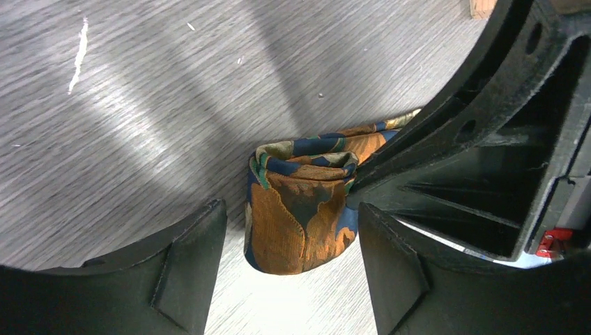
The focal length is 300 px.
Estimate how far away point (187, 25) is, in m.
0.121
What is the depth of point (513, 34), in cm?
10.0
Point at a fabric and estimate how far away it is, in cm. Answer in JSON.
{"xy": [302, 170], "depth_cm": 13.9}
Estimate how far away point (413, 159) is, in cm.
12.3
